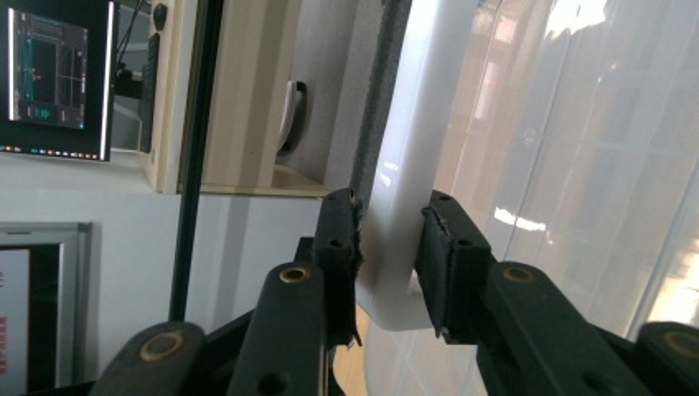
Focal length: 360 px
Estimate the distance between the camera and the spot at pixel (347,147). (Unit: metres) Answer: Looks like 1.57 metres.
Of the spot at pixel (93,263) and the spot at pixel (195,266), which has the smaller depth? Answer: That's the spot at pixel (93,263).
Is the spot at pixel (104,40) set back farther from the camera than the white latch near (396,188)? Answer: yes
